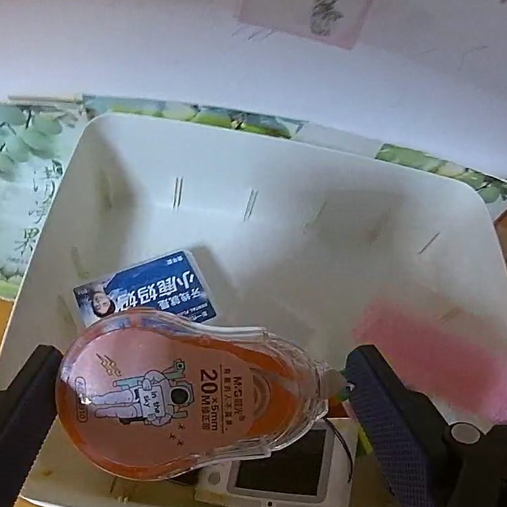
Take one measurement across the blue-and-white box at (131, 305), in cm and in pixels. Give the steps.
Real span ≈ 8.1 cm
Edge pixels: (82, 322), (204, 282)
Apparent span = √((204 − 82)² + (322 − 282)²) = 128 px
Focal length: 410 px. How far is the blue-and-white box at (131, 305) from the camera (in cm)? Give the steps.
Depth = focal length × real span / apparent span = 410 × 8.1 / 128 = 25.9 cm
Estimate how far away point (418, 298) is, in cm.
31.2
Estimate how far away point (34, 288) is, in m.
0.202
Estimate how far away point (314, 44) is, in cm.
21.4
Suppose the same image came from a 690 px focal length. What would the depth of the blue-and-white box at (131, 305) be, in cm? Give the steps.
Depth = focal length × real span / apparent span = 690 × 8.1 / 128 = 43.7 cm
